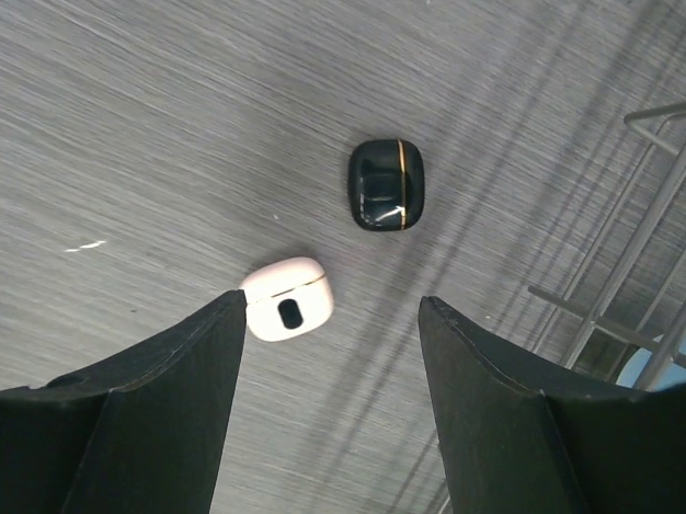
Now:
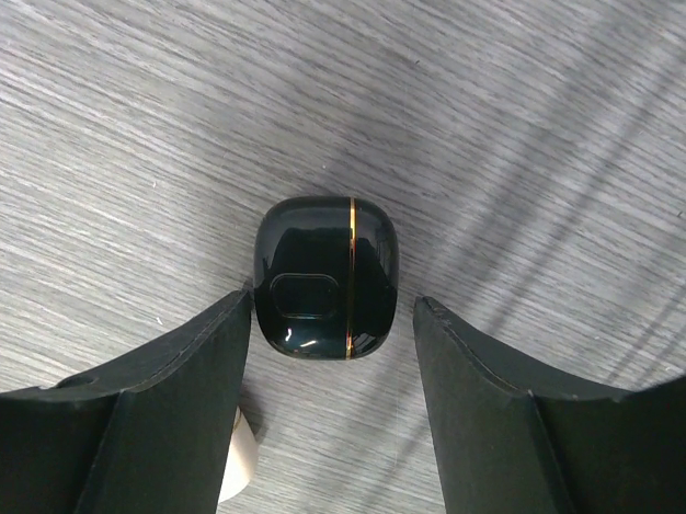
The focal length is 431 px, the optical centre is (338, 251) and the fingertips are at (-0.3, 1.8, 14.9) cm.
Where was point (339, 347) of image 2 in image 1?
[397, 220]
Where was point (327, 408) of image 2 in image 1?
[373, 276]
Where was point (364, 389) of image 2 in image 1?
[395, 262]
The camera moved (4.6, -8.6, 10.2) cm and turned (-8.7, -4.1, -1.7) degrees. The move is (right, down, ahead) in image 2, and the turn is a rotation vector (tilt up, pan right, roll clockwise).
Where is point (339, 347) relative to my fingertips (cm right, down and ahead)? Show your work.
In image 1: (397, 220)
Lens distortion: small
With the camera's turn undone = (397, 220) rotated by (8.7, 4.1, 1.7) degrees = (432, 154)
Parallax in y = 154 − 347 = -193 px
Pixels from centre = 154 − 251 = -97 px
Depth = (focal length × move down − pixels from centre × move ahead) / parallax = (431 × (-8.6) − (-97) × 10.2) / (-193) = (-3706.6 − (-989.4)) / (-193) = -2717.2 / (-193) = 14.1 cm
Right of the camera = (x − centre x) × depth / focal length = (339 − 338) × 14.1 / 431 = 0.0 cm
Down from the camera = (y − centre y) × depth / focal length = (347 − 251) × 14.1 / 431 = 3.1 cm
Offset = (right, down, depth) − fingertips = (0.0, 3.1, 14.1) − (-0.3, 1.8, 14.9) = (0.3, 1.3, -0.8) cm
Would closing now pinch that exact spot? yes
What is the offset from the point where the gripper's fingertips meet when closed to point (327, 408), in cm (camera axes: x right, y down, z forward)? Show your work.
In image 1: (373, 276)
Lens distortion: small
With the camera's turn undone = (373, 276) rotated by (8.7, 4.1, 1.7) degrees = (405, 212)
Parallax in y = 212 − 408 = -196 px
Pixels from centre = 212 − 251 = -39 px
Depth = (focal length × move down − pixels from centre × move ahead) / parallax = (431 × (-8.6) − (-39) × 10.2) / (-196) = (-3706.6 − (-397.8)) / (-196) = -3308.8 / (-196) = 16.9 cm
Right of the camera = (x − centre x) × depth / focal length = (327 − 338) × 16.9 / 431 = -0.4 cm
Down from the camera = (y − centre y) × depth / focal length = (408 − 251) × 16.9 / 431 = 6.2 cm
Offset = (right, down, depth) − fingertips = (-0.4, 6.2, 16.9) − (-0.3, 1.8, 14.9) = (-0.1, 4.4, 2.0) cm
Would closing now pinch that exact spot? no
